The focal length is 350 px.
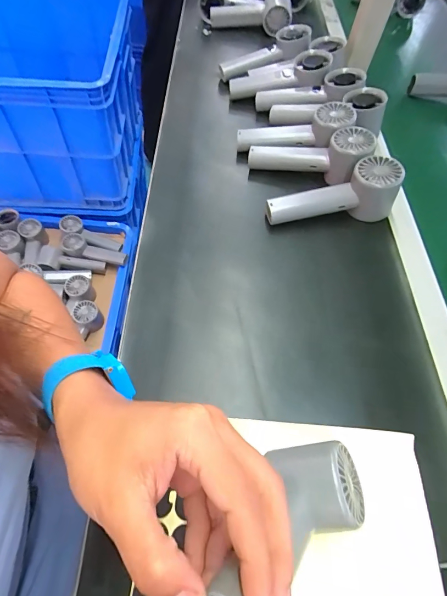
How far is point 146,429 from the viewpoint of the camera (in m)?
0.160

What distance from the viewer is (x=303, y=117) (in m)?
0.503

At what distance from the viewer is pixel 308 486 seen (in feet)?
0.770

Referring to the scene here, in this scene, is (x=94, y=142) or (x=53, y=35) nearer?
(x=94, y=142)

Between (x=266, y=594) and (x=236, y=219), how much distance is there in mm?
372

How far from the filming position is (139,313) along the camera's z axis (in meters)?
0.362

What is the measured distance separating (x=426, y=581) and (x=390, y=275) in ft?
0.906

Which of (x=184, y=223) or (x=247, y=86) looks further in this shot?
(x=247, y=86)

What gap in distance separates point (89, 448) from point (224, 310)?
235 millimetres

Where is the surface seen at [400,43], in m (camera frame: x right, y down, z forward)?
(0.392, -0.563, 0.773)

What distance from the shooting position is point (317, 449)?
0.806 ft

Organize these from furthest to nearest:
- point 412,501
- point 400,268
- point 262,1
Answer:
point 262,1
point 400,268
point 412,501

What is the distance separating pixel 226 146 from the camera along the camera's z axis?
1.659ft

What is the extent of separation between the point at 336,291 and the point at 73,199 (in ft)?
2.617

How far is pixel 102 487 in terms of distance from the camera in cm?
15.6

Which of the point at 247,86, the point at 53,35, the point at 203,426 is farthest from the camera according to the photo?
the point at 53,35

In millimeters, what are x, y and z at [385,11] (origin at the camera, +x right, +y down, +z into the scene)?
(243, -430, 524)

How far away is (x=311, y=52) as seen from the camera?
1.839 feet

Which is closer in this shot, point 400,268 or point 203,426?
point 203,426

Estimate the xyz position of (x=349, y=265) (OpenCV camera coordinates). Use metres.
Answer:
(0.147, -0.038, 0.409)

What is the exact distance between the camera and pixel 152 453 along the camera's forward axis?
0.157 metres

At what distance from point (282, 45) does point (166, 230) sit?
0.421m

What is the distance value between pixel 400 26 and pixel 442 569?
99.3cm
